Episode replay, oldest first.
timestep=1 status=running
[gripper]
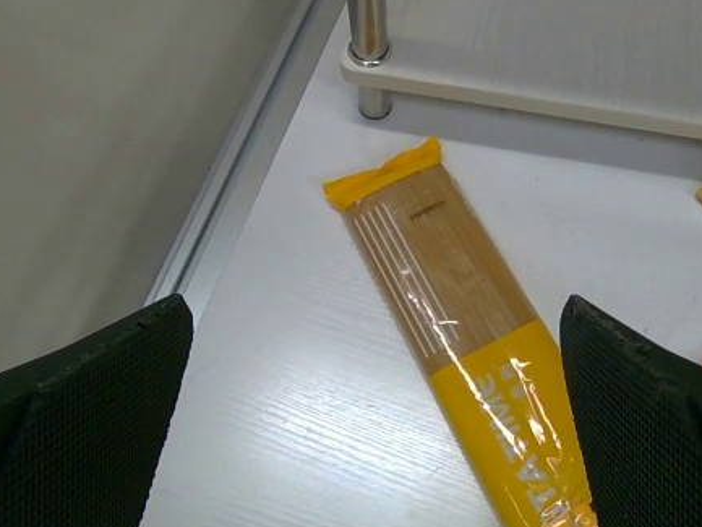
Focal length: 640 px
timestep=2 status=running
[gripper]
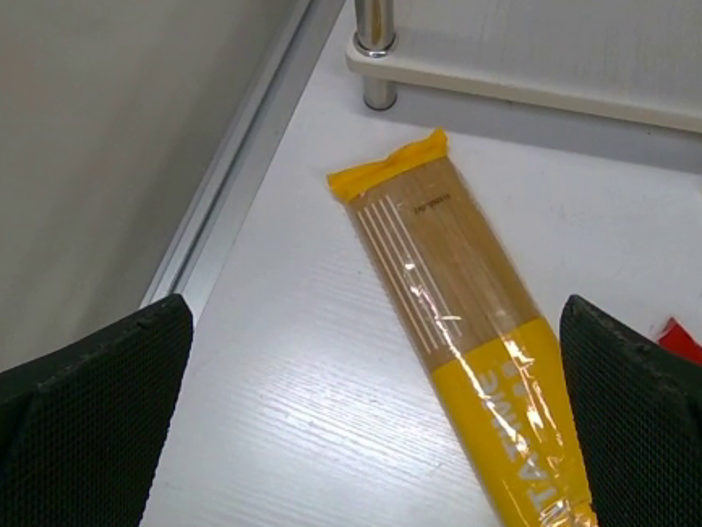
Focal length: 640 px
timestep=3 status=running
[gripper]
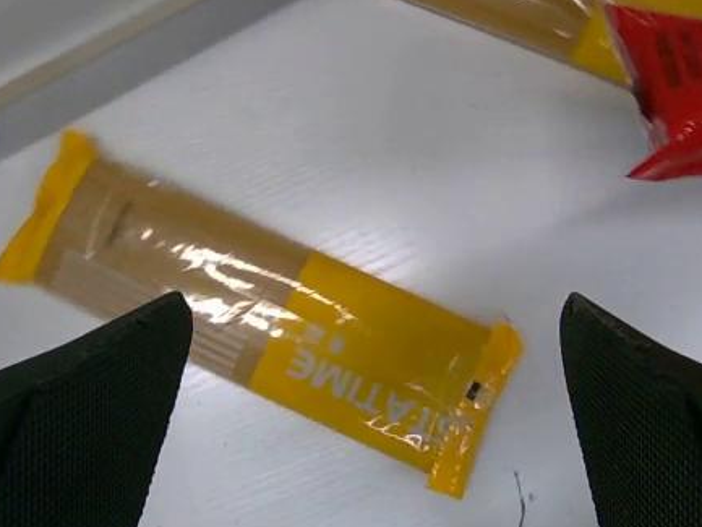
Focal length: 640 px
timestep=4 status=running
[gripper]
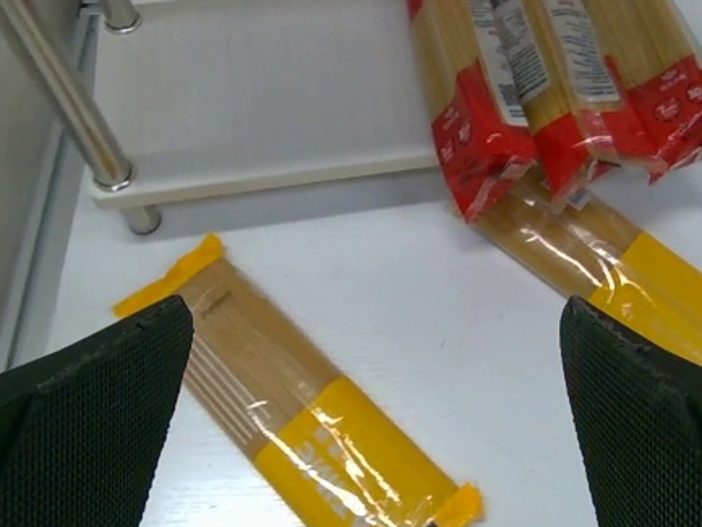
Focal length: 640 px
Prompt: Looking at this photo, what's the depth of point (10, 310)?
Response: 51.4 cm.

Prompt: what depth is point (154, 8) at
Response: 54.1 cm.

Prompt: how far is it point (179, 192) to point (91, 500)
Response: 37.4 cm.

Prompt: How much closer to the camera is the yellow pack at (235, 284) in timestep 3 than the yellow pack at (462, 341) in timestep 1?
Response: 5.3 cm.

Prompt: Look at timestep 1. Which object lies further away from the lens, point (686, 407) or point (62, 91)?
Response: Point (62, 91).

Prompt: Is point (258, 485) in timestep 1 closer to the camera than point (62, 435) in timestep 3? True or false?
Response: False.

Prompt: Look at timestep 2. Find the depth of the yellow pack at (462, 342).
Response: 39.2 cm.

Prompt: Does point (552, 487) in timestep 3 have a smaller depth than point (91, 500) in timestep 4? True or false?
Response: False.

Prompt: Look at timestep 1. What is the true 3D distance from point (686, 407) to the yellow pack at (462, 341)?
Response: 31.8 cm.

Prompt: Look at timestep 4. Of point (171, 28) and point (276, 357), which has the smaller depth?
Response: Point (276, 357).

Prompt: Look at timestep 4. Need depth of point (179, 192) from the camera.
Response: 46.0 cm.

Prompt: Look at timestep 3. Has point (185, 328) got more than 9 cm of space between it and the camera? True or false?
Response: True.

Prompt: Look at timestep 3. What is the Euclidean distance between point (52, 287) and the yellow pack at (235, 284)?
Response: 10.0 cm.

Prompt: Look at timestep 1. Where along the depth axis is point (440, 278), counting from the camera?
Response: 41.4 cm.

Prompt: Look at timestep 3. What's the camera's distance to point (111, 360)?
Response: 11.4 cm.

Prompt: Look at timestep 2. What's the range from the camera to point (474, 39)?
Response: 41.6 cm.

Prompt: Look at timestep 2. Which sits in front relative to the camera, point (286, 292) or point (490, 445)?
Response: Point (490, 445).

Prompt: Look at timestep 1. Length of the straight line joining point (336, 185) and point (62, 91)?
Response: 18.1 cm.

